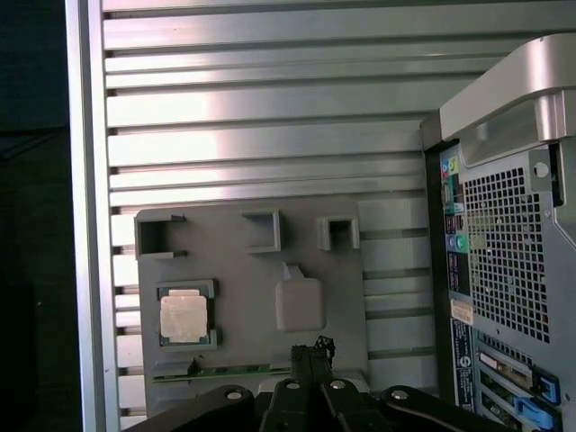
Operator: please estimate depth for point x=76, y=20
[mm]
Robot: Depth: 360 millimeters.
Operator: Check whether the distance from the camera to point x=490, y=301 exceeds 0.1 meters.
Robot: Yes.
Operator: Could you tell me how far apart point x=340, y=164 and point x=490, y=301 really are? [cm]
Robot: They're about 18.0 centimeters apart.
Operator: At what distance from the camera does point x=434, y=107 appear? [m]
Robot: Depth: 0.362 meters.
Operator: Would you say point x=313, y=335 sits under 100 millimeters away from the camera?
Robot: No.
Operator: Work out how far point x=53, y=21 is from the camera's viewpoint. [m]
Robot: 1.211 meters from the camera.
